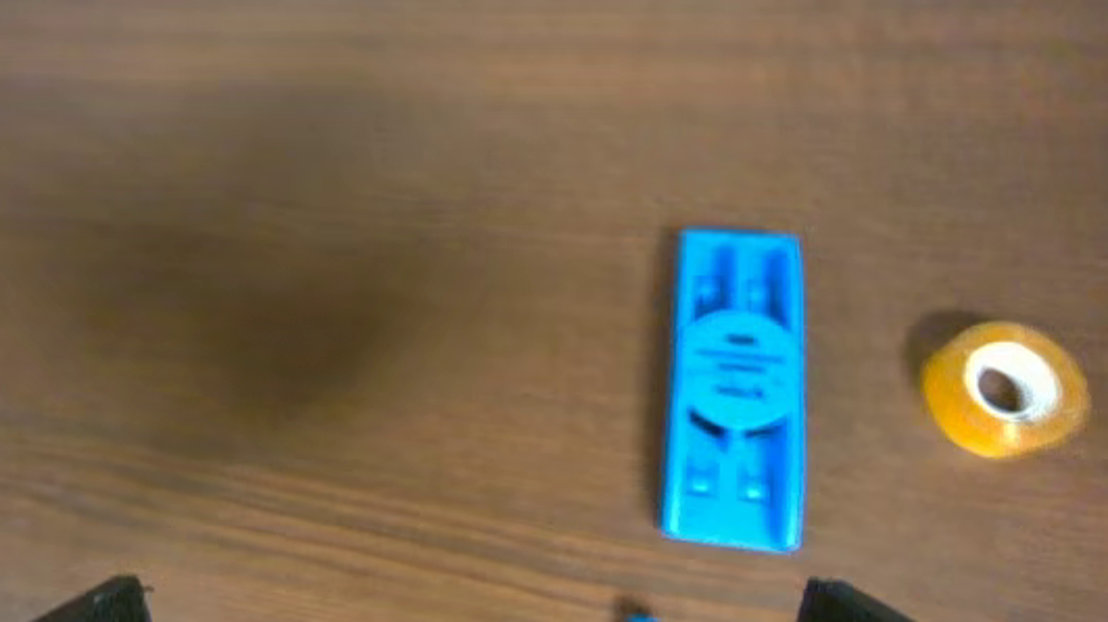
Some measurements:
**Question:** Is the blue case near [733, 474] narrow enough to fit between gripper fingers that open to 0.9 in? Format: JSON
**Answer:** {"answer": false}

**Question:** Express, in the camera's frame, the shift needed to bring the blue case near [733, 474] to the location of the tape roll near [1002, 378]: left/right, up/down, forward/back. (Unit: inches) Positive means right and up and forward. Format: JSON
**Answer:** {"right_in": 5.0, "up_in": 1.6, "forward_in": 0.4}

